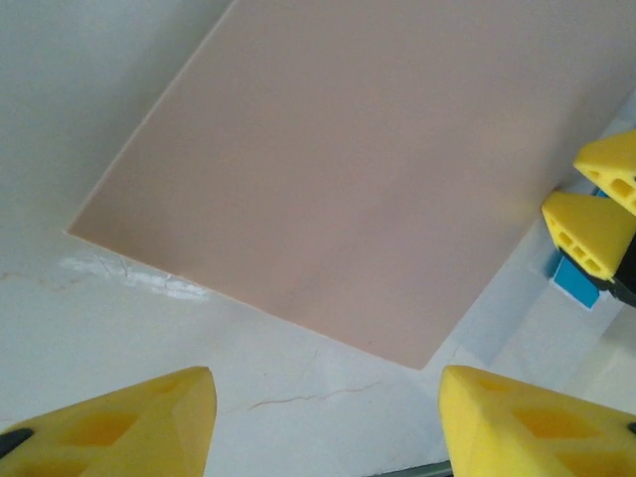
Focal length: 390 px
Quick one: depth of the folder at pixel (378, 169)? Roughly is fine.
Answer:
6 in
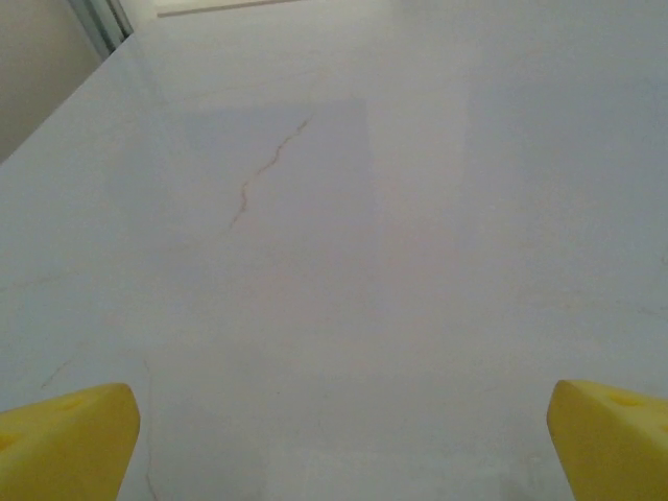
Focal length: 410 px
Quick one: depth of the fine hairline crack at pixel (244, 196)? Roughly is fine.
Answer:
8 in
